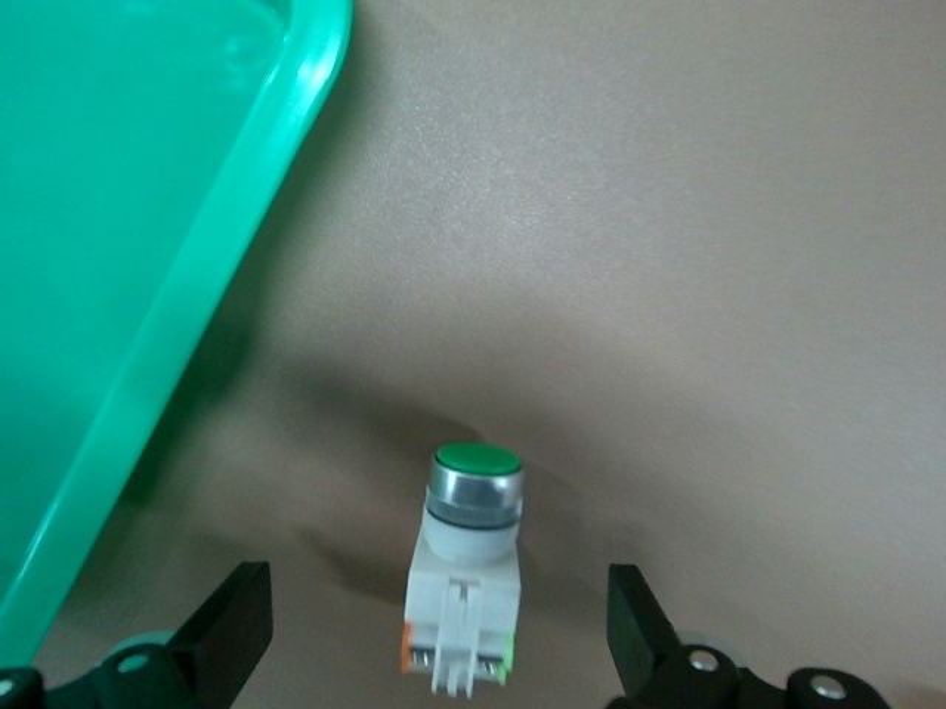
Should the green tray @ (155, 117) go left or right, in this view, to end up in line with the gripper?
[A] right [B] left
A
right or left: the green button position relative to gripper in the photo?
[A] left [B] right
B
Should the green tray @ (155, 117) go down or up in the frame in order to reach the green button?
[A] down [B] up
A
